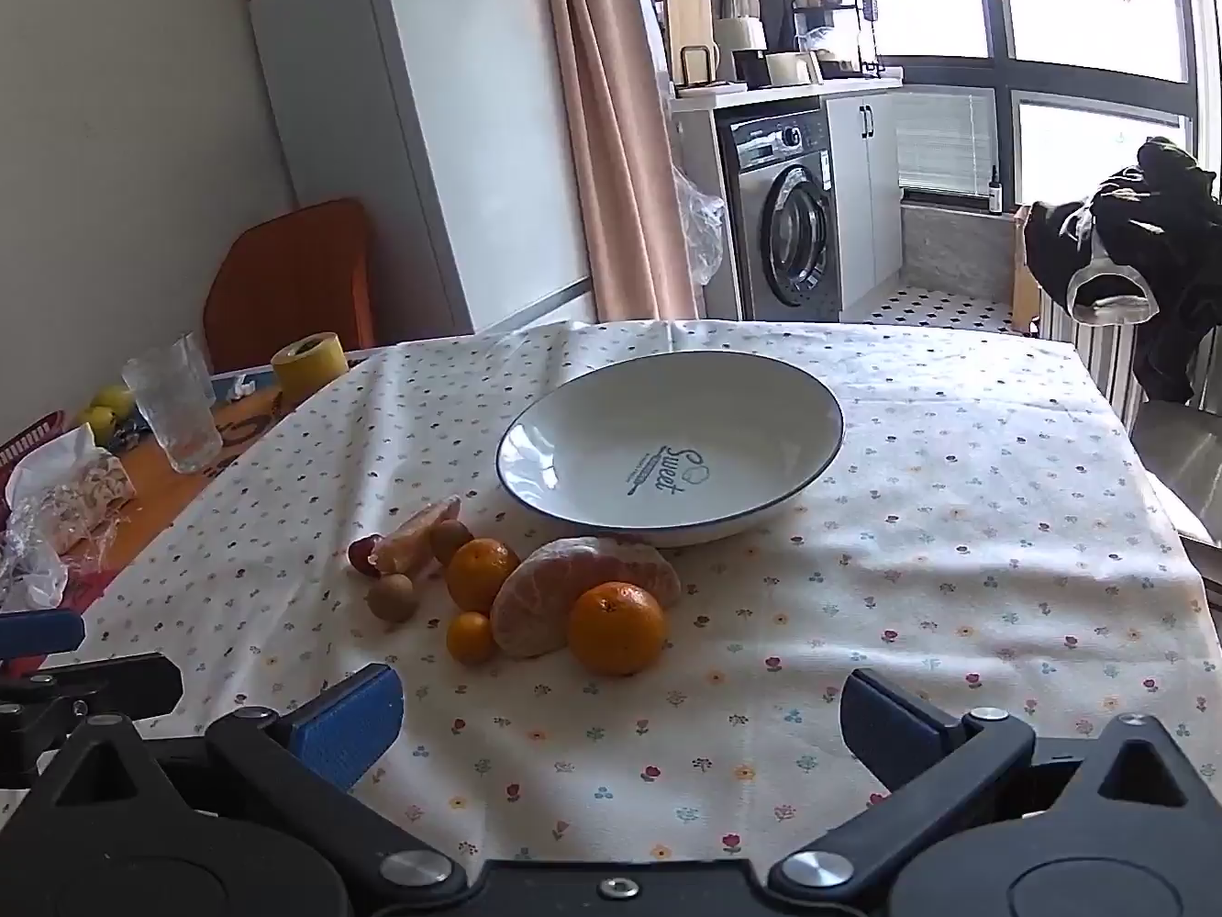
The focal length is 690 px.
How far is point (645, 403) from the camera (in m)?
0.462
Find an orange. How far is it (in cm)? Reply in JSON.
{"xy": [616, 623], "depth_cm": 28.4}
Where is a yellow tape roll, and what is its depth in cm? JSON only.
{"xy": [305, 366], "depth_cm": 64.4}
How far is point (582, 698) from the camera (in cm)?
28.8
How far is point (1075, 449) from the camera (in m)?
0.363
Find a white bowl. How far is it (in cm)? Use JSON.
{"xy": [672, 450], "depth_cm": 43.2}
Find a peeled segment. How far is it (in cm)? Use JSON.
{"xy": [529, 615], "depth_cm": 30.7}
